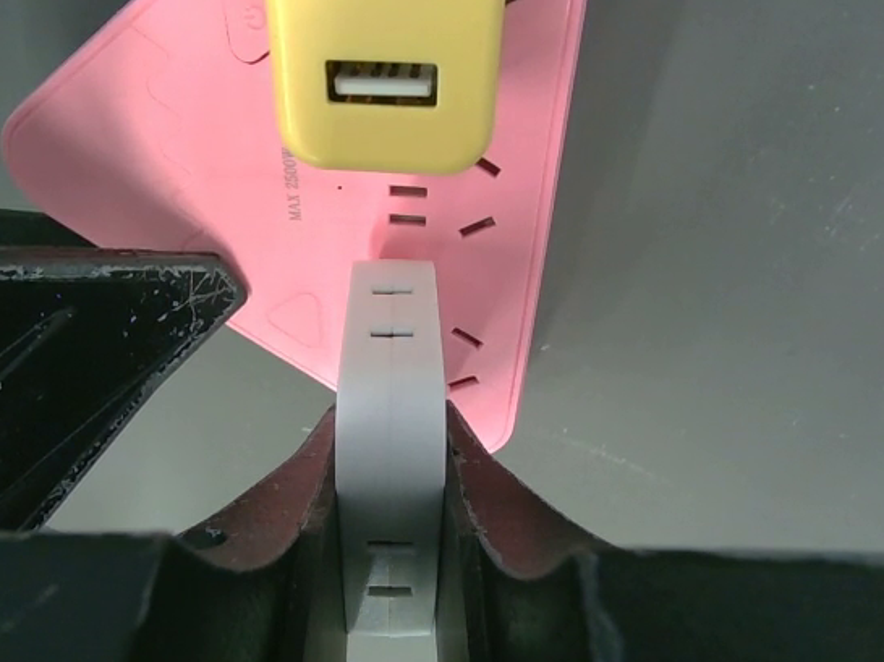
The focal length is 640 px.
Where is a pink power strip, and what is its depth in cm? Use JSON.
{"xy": [146, 144], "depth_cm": 12.7}
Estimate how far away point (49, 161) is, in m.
0.131
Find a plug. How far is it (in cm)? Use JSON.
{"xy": [384, 18], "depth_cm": 7.9}
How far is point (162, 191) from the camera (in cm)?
13.2
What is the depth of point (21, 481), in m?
0.120
